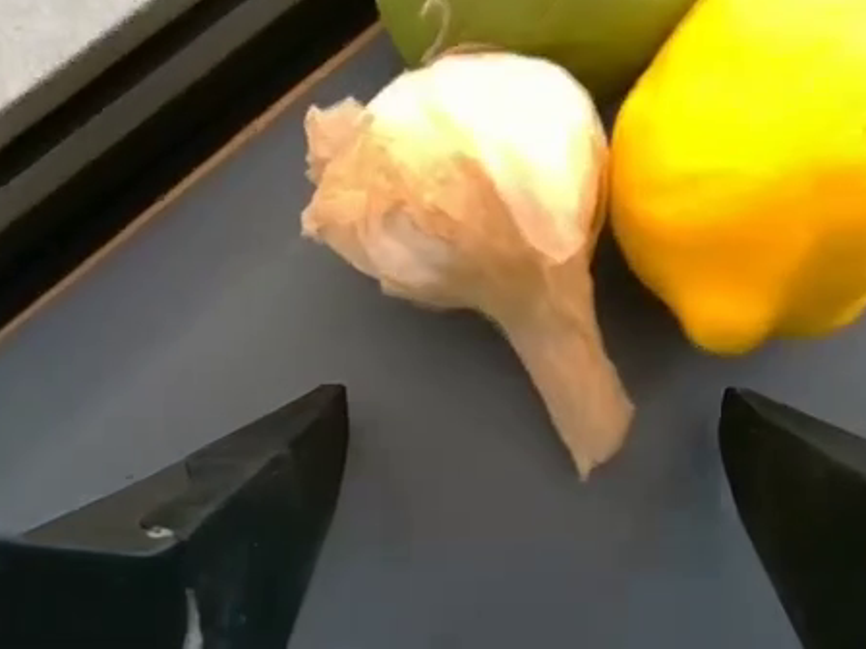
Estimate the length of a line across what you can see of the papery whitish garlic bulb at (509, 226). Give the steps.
Actual size ≈ 3.7 cm
Opposite edges: (438, 308), (600, 124)
Size in pixels = √((600 - 438)² + (308 - 124)²) = 245 px
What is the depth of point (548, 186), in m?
0.083
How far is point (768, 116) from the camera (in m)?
0.082
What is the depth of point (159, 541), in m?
0.057
